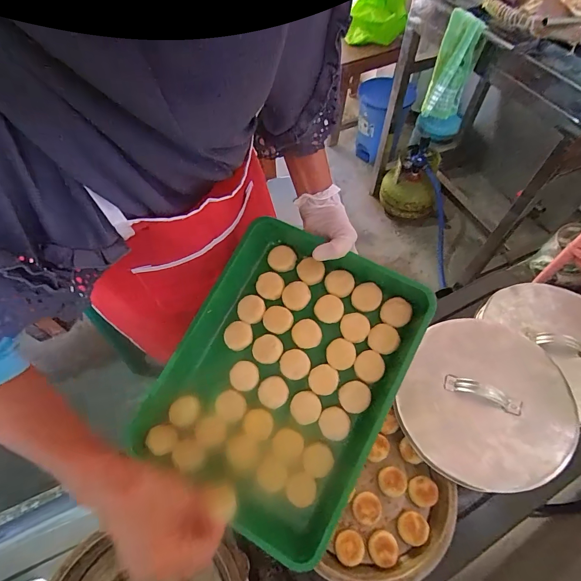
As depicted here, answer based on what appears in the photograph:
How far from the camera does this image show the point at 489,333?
575 mm

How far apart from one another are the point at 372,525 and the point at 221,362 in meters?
0.317

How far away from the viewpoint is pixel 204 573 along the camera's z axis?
0.466 metres

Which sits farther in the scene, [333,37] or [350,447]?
[350,447]

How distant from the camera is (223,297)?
474 millimetres

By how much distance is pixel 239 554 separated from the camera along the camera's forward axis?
45.1 cm

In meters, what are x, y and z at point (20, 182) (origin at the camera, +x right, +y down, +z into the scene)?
(-0.160, -0.064, 0.202)

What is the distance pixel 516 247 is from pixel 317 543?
129.4 cm

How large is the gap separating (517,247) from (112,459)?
1.429 m

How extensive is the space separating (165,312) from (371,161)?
1.491 m

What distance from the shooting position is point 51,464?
28.7 cm

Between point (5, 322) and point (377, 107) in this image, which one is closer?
point (5, 322)

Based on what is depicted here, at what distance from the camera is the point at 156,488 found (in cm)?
29.3

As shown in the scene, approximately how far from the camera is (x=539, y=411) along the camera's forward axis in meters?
0.492

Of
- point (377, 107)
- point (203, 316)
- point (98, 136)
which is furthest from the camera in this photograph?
point (377, 107)

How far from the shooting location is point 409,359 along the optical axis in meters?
0.401

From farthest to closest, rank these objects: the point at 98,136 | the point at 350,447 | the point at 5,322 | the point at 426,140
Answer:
the point at 426,140 > the point at 350,447 > the point at 5,322 > the point at 98,136

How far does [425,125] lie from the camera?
1.740m

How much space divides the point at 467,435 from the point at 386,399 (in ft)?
0.604

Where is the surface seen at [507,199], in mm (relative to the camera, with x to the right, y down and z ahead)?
(943, -395, 1461)

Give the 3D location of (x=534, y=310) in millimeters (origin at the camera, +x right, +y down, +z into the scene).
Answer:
(462, 38, 634)

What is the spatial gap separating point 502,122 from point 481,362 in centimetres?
143.9
